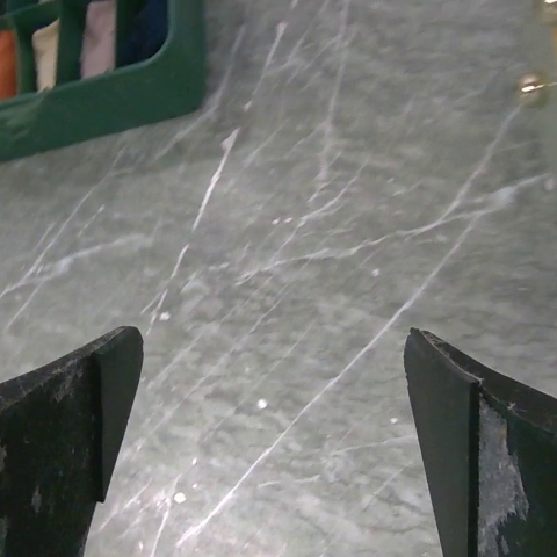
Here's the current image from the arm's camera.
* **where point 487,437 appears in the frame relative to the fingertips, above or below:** below
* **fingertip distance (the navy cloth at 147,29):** 0.382m
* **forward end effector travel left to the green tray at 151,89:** 0.310m
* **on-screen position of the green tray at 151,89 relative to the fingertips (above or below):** above
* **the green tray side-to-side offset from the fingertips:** 0.114m to the left
